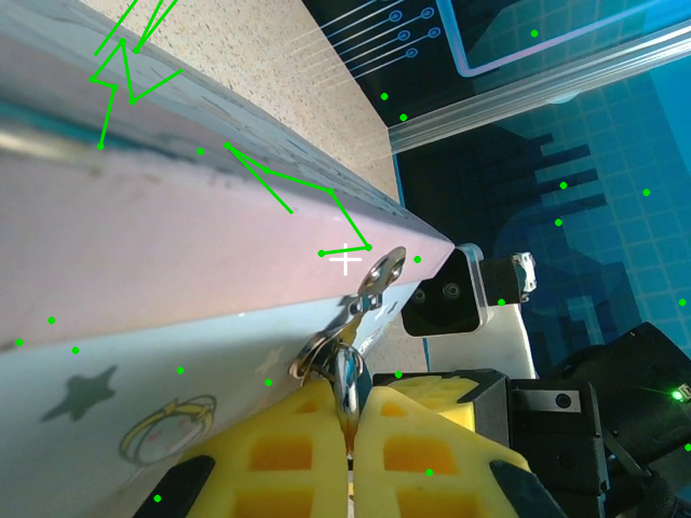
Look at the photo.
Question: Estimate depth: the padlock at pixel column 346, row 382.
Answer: About 0.080 m.

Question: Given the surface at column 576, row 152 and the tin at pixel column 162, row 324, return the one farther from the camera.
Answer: The surface at column 576, row 152.

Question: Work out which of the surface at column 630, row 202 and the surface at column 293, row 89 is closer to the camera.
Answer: The surface at column 293, row 89.

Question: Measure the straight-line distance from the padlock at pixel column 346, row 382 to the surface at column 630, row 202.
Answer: About 0.694 m.

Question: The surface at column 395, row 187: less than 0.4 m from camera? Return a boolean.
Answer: False

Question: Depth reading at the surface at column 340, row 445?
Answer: About 0.066 m.

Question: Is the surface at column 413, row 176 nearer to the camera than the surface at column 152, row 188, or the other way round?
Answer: The surface at column 152, row 188.

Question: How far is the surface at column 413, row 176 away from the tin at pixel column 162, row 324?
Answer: About 0.766 m.

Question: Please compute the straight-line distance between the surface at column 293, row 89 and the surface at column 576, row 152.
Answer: About 0.496 m.

